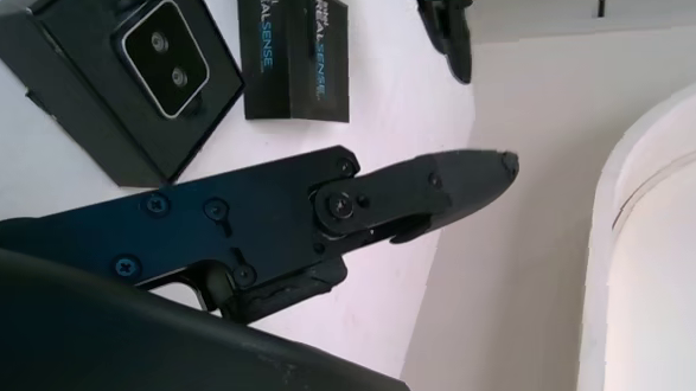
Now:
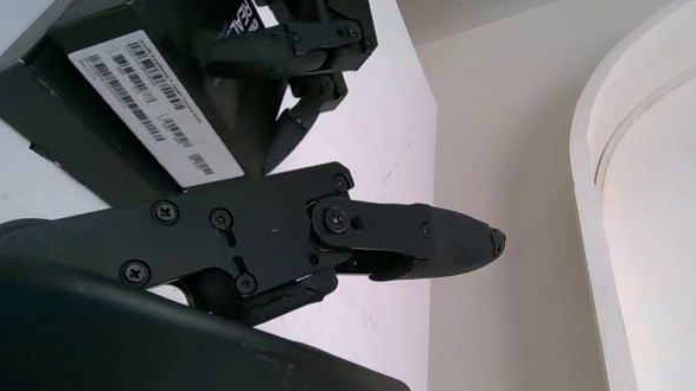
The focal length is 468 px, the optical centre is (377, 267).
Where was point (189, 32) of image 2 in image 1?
moved
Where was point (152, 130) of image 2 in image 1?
moved
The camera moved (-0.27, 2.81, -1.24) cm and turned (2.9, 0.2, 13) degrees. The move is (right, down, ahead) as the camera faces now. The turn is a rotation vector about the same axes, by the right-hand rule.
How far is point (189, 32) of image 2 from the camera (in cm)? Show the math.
Match in image 1: it moved, so can't triangulate
Depth ≈ 20.8 cm
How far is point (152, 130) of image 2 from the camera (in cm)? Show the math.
Match in image 1: it moved, so can't triangulate
Depth ≈ 22.6 cm
